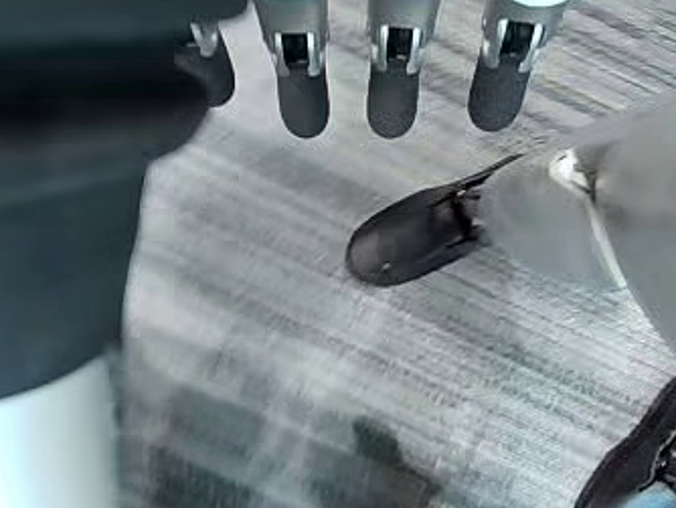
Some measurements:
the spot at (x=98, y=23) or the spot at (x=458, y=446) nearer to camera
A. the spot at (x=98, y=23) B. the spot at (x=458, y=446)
A. the spot at (x=98, y=23)
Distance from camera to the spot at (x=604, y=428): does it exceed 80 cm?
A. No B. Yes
A. No
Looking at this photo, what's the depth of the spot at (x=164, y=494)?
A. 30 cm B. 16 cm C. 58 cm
C. 58 cm
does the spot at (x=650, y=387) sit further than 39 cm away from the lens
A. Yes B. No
A. Yes
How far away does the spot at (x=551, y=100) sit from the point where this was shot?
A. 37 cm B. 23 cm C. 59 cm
C. 59 cm
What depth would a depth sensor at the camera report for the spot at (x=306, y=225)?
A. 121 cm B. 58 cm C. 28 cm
B. 58 cm
